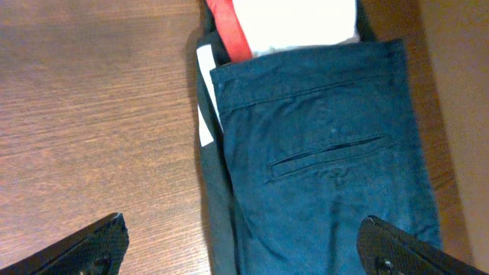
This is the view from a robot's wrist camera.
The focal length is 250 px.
- How far from the tips of my gripper is the blue cloth at (323, 153)?
- Distance is 162 mm.
